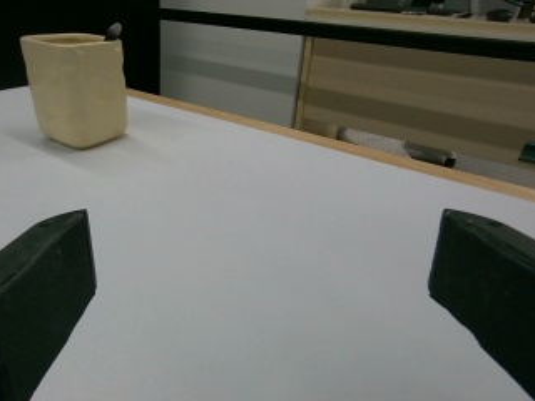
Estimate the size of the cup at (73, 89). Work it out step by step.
Actual size ≈ 10.0 cm
Edges: (30, 94), (125, 85)
Size in the image = √((125 − 30)² + (94 − 85)²) = 95 px
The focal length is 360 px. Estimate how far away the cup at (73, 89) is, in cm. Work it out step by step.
Depth = focal length × actual size ÷ size in the image = 360 × 10.0 ÷ 95 = 37.9 cm
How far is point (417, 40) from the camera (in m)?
0.961
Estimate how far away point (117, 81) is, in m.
0.400
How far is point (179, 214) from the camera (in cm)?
29.7
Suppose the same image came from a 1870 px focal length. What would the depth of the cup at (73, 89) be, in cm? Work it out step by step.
Depth = focal length × actual size ÷ size in the image = 1870 × 10.0 ÷ 95 = 196.8 cm
